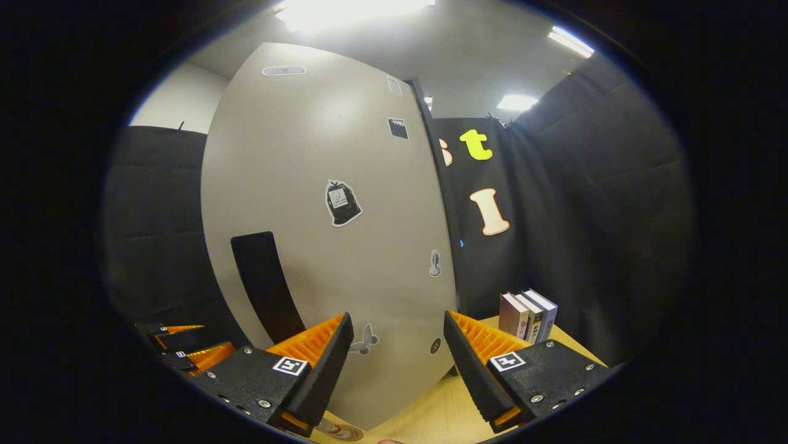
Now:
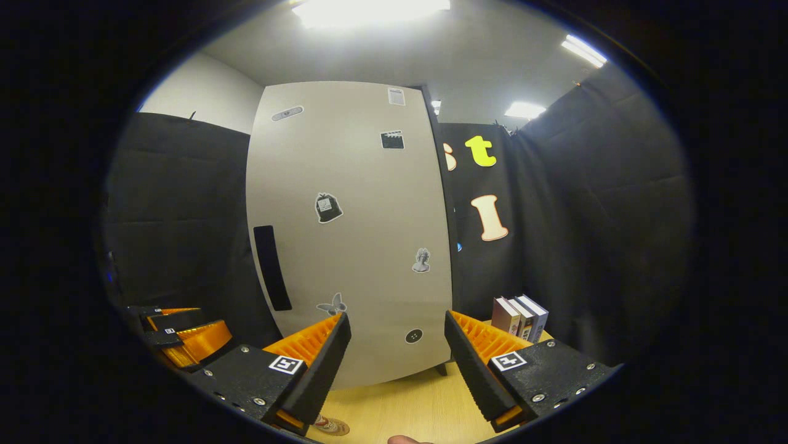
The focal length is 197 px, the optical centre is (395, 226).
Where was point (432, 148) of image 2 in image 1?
[427, 144]
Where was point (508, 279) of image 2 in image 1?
[513, 273]
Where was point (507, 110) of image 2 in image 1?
[499, 103]
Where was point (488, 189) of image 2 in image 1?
[486, 183]
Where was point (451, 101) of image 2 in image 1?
[443, 96]
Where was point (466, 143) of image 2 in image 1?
[461, 137]
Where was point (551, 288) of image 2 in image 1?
[557, 281]
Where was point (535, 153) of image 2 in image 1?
[531, 144]
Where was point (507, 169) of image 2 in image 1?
[504, 162]
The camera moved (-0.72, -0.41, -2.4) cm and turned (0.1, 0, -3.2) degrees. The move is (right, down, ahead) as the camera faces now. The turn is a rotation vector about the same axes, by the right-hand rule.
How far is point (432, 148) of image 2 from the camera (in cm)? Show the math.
Match in image 1: (427, 144)
Lens distortion: too large to triangulate
Estimated depth ≈ 37.6 cm
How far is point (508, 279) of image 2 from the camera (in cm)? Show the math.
Match in image 1: (513, 273)
Lens distortion: too large to triangulate
Estimated depth ≈ 92.9 cm
